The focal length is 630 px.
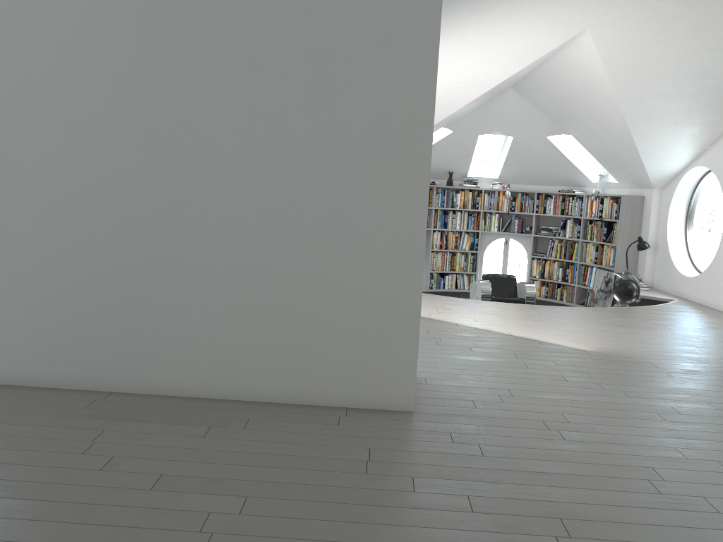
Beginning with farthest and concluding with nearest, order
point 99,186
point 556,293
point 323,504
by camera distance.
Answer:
1. point 556,293
2. point 99,186
3. point 323,504

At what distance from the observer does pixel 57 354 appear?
343 cm

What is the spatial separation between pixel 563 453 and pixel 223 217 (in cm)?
208

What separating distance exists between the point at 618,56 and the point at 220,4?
4.67 metres

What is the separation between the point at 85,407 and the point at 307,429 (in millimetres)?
1148

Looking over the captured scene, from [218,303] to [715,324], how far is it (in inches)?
220

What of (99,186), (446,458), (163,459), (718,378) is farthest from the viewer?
(718,378)

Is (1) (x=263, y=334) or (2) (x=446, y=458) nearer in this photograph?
(2) (x=446, y=458)

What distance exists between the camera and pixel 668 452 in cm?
305

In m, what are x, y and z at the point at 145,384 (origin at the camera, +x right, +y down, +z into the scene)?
(-1.19, 0.72, 3.43)

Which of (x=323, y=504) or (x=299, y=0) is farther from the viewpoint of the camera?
(x=299, y=0)

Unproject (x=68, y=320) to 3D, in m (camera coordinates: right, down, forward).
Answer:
(-1.59, 0.37, 3.41)

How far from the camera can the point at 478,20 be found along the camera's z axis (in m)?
6.01

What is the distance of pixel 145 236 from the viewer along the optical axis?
3356 mm

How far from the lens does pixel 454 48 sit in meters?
6.44

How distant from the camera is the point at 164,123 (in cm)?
330

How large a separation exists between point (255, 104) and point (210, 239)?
2.47 feet

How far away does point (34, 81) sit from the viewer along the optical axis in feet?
10.8

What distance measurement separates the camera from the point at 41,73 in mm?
3288

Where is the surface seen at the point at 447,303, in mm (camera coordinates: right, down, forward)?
(945, 569, 6896)

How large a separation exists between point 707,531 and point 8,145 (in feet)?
12.1

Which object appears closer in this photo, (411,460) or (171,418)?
(411,460)

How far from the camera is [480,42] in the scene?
6328 millimetres
